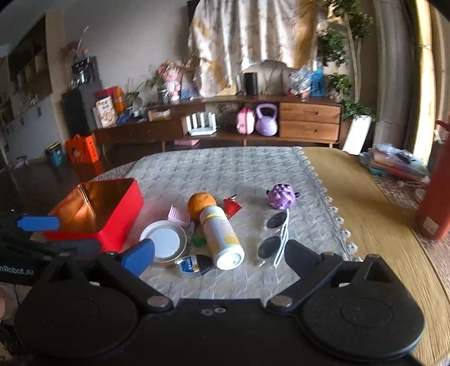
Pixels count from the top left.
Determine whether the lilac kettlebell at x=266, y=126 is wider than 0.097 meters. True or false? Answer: true
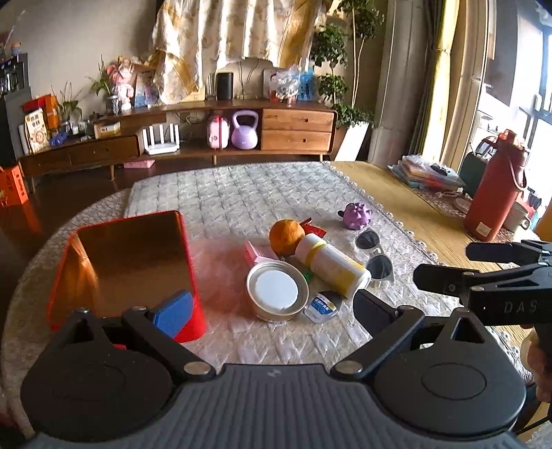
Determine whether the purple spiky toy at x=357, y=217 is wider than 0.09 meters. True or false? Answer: false
